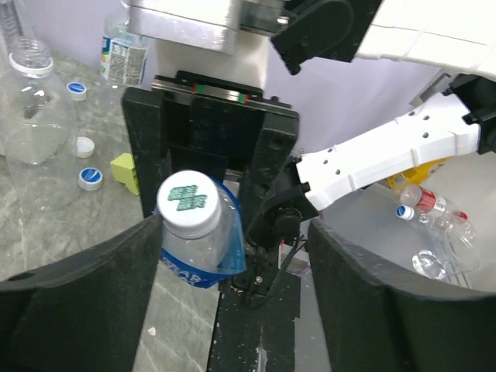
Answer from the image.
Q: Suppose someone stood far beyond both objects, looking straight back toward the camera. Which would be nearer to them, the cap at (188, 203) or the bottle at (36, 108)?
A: The bottle.
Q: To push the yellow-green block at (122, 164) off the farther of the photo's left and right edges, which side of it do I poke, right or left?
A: Left.
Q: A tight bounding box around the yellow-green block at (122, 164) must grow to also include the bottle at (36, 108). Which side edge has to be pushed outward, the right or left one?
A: Left.
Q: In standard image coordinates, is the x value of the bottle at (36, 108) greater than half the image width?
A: No.
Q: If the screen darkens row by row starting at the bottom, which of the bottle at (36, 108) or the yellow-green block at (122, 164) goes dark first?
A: The yellow-green block.
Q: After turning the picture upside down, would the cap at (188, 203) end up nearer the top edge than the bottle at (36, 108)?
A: Yes.
